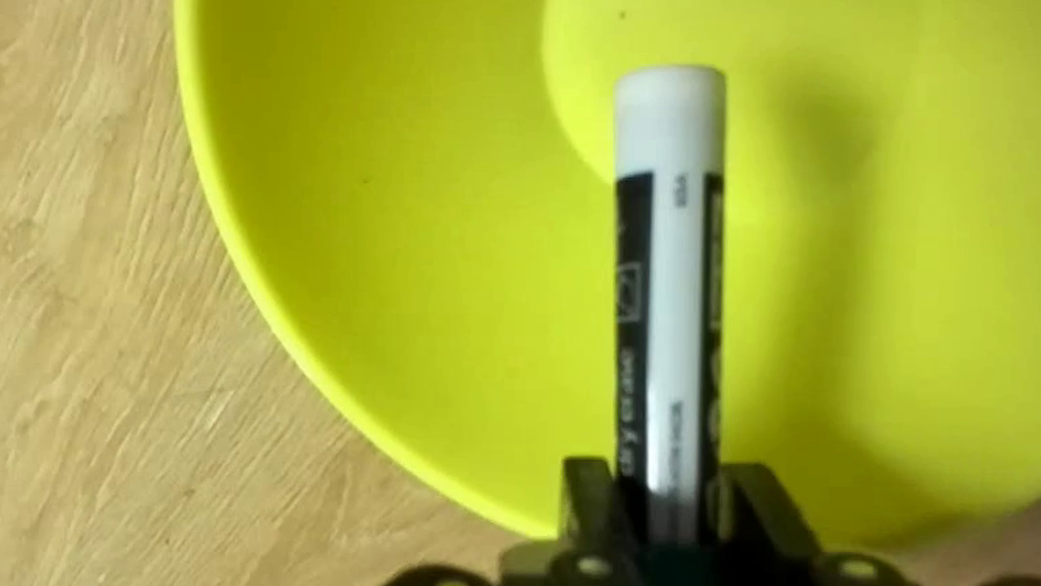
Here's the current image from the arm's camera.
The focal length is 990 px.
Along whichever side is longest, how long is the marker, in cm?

A ruler laid along the marker would read about 7.2 centimetres.

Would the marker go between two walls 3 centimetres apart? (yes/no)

Yes.

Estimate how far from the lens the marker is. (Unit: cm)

In camera coordinates, the marker has a depth of 14.9 centimetres.

